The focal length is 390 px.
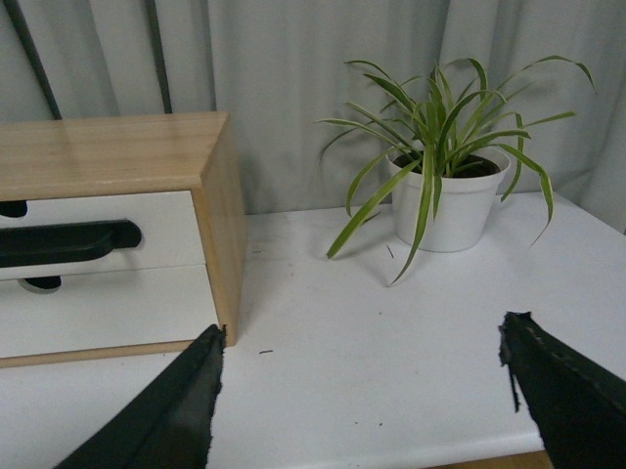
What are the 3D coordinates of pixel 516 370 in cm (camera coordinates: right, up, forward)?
(5.0, -3.2, 9.4)

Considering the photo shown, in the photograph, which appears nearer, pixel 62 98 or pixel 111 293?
pixel 111 293

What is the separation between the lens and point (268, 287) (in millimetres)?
557

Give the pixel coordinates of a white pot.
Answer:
(446,200)

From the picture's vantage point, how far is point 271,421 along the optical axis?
1.228 ft

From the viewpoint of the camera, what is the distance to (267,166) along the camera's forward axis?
2.298 feet

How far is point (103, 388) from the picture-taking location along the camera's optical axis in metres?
0.412

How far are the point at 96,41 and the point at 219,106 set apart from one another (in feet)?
0.635

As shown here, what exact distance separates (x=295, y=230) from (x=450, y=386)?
38.1 centimetres

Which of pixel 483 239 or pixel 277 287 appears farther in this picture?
pixel 483 239

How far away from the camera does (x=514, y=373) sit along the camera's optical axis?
0.313ft

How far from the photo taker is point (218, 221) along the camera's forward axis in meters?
0.417

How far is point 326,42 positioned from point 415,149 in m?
0.224

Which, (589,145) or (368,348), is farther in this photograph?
(589,145)

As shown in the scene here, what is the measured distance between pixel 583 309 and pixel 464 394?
0.228 meters

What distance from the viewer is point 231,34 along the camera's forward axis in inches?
22.72

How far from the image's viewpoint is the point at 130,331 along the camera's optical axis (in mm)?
430

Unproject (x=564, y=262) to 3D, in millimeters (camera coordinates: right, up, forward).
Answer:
(379, -35, 583)
